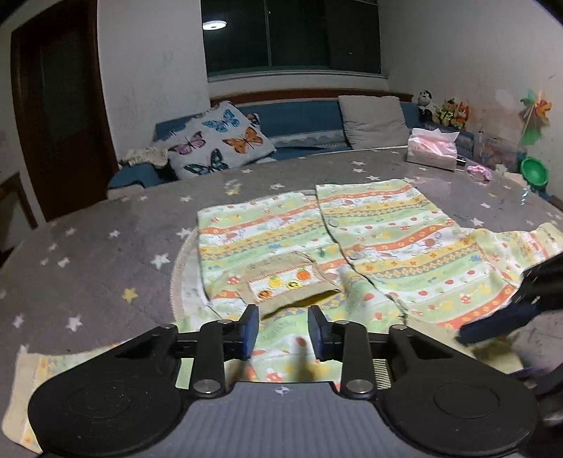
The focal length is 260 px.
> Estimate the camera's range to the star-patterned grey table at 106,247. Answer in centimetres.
Depth: 32.2 cm.
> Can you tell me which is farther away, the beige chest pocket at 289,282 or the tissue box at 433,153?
Looks like the tissue box.
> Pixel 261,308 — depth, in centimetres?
I'd say 21.7 cm.
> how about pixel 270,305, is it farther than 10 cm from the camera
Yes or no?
yes
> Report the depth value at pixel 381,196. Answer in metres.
It's roughly 0.380 m from the lens.
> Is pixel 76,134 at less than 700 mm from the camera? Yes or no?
no
